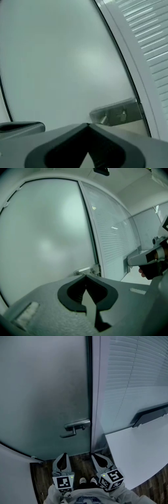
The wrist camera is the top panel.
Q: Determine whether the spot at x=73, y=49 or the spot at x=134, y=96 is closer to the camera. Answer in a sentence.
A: The nearer to the camera, of the spot at x=73, y=49 and the spot at x=134, y=96, is the spot at x=134, y=96.
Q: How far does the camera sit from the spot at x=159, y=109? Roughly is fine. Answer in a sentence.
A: From the lens, the spot at x=159, y=109 is about 24 centimetres away.
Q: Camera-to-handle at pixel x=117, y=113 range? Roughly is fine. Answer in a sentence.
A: The camera is separated from the handle at pixel x=117, y=113 by 31 centimetres.
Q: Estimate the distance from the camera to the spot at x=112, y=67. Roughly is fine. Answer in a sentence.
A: From the lens, the spot at x=112, y=67 is about 32 centimetres away.
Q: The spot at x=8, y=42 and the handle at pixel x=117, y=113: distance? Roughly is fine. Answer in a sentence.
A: The direct distance between the spot at x=8, y=42 and the handle at pixel x=117, y=113 works out to 82 centimetres.
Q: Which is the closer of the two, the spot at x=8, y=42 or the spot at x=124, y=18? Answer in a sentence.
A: Between the spot at x=8, y=42 and the spot at x=124, y=18, the lens is nearest to the spot at x=124, y=18.
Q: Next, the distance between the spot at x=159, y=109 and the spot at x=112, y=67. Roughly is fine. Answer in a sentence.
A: Measured point to point, the spot at x=159, y=109 and the spot at x=112, y=67 are 19 centimetres apart.
